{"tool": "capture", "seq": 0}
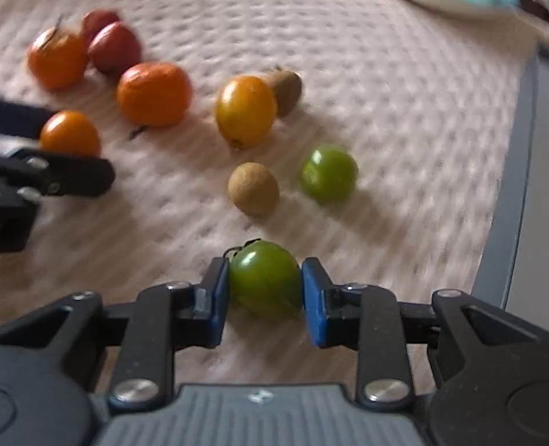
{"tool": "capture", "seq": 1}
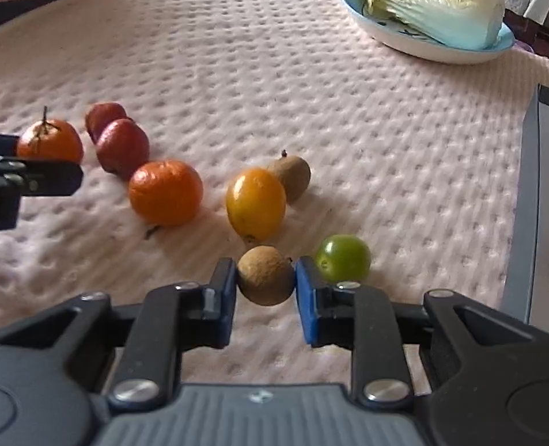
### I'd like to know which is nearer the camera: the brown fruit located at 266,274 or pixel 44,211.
the brown fruit located at 266,274

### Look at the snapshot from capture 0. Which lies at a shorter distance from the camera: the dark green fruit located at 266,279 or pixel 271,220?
the dark green fruit located at 266,279

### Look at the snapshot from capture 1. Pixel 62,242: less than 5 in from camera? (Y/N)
N

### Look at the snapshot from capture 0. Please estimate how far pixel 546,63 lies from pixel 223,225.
12.0 in

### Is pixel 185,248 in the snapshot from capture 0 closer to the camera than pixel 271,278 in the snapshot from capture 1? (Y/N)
N

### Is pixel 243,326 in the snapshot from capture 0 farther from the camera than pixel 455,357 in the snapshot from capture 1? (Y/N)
Y

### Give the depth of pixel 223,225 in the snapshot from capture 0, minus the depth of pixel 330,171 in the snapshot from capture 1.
-3.1 in

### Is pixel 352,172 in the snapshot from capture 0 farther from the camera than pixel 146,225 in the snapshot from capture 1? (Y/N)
N

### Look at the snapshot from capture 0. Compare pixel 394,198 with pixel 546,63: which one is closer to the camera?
pixel 394,198

